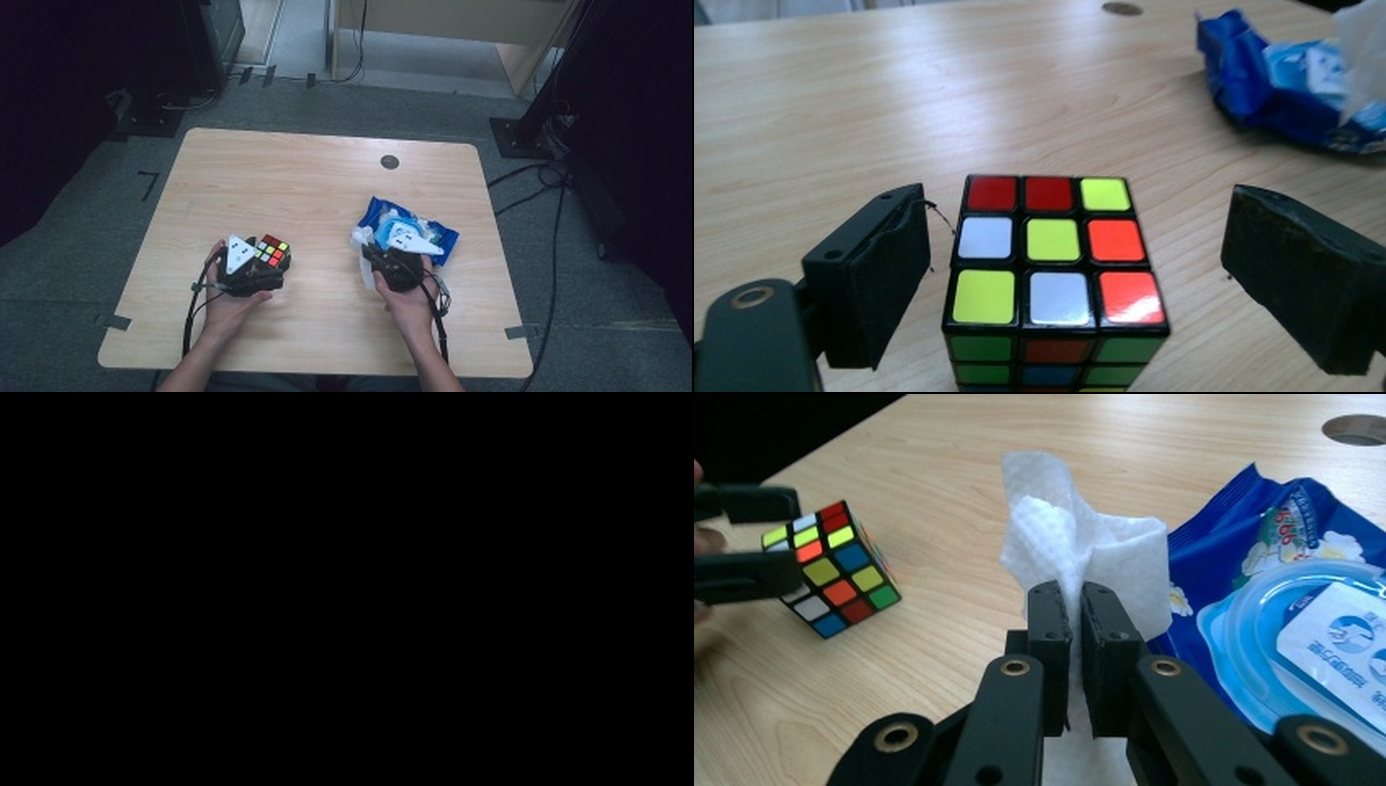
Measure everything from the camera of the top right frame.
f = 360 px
Operator: is the camera less than 5 centimetres away from the scrambled colour cube @ 1053,262
Answer in JSON.
Robot: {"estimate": false}
Operator: Guess how far the surface at 789,237 is from the lens. (in cm) Answer in JSON.
Robot: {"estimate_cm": 16.5}
Operator: how far away is the surface at 1216,114 from the camera in this shot
(in cm) Answer in JSON.
Robot: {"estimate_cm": 26.2}
Operator: Looking at this photo, what's the depth of the surface at 1001,132? (in cm) Answer in JSON.
Robot: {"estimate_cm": 23.1}
Operator: Less than 4.3 centimetres between the lens and the surface at 1268,206? Answer in JSON.
Robot: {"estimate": false}
Operator: The surface at 926,277 — depth? (in cm) Answer in JSON.
Robot: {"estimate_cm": 15.5}
